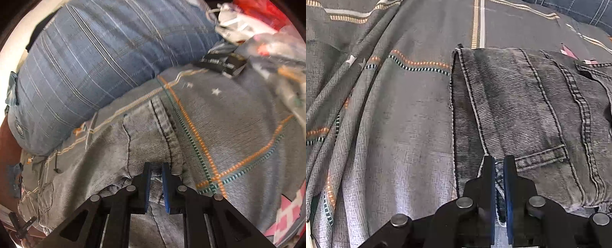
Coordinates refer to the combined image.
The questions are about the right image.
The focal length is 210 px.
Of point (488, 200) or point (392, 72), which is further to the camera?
point (392, 72)

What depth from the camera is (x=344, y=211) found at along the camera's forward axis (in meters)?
0.14

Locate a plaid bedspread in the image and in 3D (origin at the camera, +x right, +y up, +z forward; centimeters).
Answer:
[361,86], at (-9.6, 3.4, 18.6)

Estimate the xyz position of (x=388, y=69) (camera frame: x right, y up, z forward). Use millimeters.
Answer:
(-74, 54, 203)

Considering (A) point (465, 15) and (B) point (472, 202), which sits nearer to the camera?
(B) point (472, 202)

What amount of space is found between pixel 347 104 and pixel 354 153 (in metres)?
0.05

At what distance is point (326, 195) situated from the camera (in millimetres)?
137

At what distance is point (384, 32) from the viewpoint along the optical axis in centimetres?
22.3

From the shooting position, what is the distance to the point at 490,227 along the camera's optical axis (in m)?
0.07

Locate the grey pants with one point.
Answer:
[547, 120]

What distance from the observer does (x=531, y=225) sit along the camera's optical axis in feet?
0.23

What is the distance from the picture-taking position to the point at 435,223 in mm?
71

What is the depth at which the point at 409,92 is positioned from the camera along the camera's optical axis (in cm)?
19.8

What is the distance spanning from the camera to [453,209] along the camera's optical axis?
3.05 inches

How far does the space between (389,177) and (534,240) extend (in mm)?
125

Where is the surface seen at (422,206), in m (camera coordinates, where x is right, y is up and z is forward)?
(-0.030, -0.065, 0.154)

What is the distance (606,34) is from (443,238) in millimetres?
485

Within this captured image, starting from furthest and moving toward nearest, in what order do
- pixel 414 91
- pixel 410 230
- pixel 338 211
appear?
pixel 414 91 > pixel 338 211 > pixel 410 230

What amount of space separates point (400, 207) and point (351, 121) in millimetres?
84
